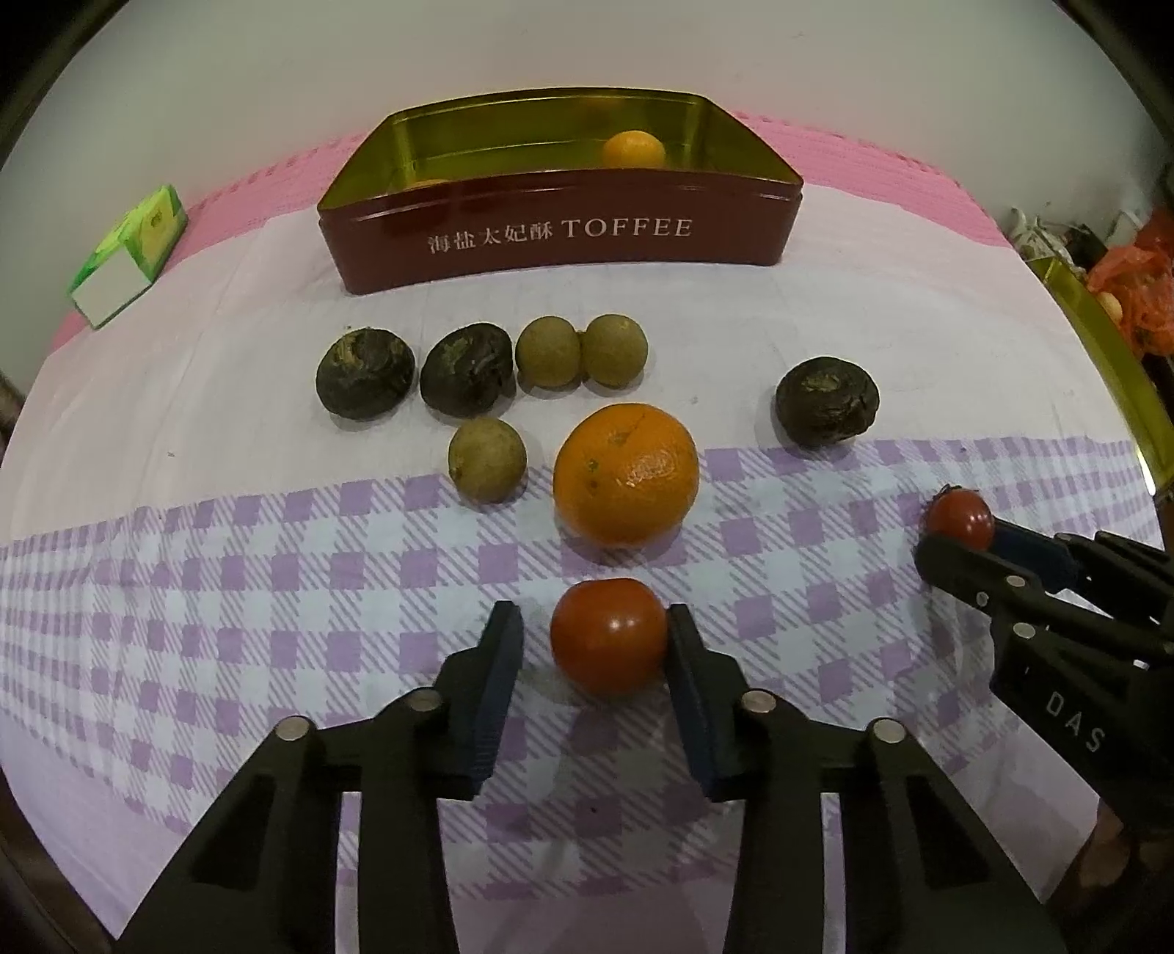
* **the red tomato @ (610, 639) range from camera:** 10 centimeters
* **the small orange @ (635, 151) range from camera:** 22 centimeters
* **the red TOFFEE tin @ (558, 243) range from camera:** 19 centimeters
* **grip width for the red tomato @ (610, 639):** 3 centimeters
